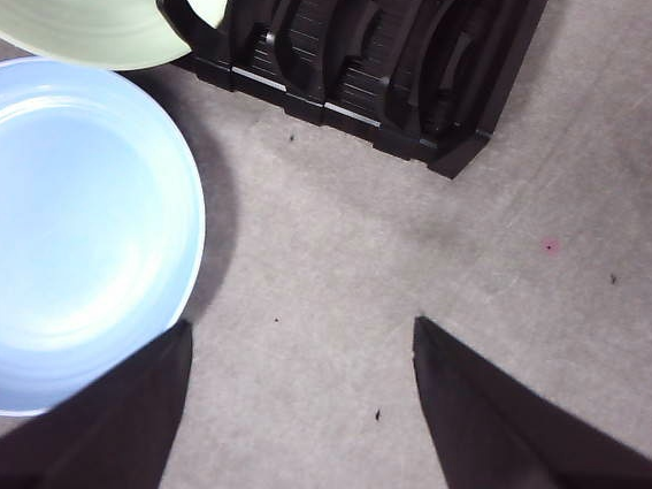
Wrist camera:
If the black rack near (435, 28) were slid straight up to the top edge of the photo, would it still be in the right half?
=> yes
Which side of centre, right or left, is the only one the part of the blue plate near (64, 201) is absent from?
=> right
